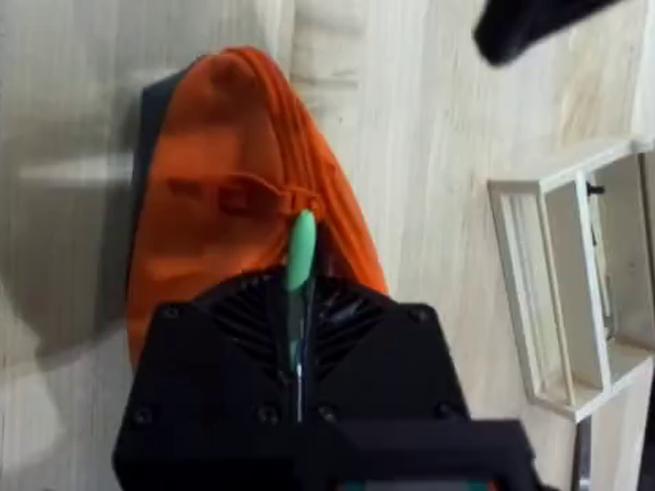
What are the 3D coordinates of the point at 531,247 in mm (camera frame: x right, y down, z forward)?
(148, 1, 377)

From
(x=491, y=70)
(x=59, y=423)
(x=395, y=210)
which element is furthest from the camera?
(x=491, y=70)

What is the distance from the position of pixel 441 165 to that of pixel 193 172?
18.9 centimetres

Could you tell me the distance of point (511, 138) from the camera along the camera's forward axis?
1.211 ft

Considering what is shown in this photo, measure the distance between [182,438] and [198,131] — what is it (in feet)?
0.457

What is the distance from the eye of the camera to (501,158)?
1.202ft

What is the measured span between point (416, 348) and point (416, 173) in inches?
8.20

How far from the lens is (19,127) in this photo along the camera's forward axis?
0.212 meters

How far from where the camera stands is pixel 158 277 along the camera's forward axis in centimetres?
21.3

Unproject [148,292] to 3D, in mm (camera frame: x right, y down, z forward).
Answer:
(-79, 21, 214)

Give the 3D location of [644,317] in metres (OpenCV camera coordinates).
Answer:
(0.252, 0.057, 0.419)

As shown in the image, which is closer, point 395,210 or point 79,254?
point 79,254

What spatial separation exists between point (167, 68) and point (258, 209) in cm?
9.9

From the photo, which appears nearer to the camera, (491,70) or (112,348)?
(112,348)

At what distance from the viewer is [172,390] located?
0.117 meters

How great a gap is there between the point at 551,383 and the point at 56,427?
34.6 centimetres

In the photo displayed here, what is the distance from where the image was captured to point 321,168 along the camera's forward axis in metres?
0.188

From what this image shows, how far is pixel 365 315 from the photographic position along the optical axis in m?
0.153

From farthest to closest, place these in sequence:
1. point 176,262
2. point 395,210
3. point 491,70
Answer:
point 491,70, point 395,210, point 176,262

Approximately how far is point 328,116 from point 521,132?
16.4 cm

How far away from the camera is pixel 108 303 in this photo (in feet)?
0.787

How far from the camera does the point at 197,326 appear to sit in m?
0.140
